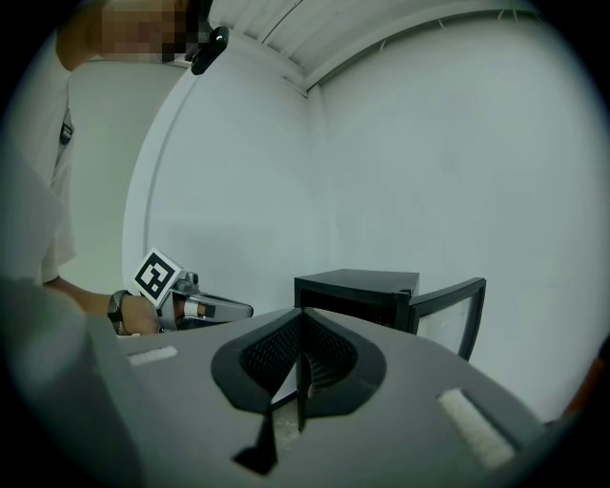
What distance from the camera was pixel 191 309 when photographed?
0.168 m

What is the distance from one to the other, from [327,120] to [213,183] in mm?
1020

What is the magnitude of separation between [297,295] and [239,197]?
0.545m

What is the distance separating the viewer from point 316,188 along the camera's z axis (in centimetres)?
100.2

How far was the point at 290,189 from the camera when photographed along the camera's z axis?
0.896m

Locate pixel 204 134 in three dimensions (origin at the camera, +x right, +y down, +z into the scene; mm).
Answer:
(-515, -539, 543)

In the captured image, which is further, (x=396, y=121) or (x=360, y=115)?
(x=360, y=115)

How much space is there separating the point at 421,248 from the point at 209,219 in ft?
3.218

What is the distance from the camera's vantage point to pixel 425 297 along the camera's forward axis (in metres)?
0.237

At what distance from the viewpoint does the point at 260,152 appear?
2.497 feet

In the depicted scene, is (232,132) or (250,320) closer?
(250,320)

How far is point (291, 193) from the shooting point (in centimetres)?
90.0

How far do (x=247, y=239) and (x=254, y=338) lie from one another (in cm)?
68.6

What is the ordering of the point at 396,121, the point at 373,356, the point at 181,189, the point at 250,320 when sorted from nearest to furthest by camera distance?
1. the point at 373,356
2. the point at 250,320
3. the point at 181,189
4. the point at 396,121

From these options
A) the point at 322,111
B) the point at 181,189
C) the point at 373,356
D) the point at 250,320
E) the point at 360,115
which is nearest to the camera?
the point at 373,356

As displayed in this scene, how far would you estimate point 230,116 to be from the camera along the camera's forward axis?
24.64 inches

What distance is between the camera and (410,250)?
23.73 inches

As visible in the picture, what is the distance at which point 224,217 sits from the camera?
62.2 centimetres

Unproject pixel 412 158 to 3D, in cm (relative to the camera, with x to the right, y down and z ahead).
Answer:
(54.6, -42.2, 58.3)

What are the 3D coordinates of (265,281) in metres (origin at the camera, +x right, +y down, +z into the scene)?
(-0.217, 0.220, 0.742)

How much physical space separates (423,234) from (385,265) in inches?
9.42

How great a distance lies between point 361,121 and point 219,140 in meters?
0.892

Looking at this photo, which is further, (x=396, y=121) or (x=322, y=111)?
(x=322, y=111)
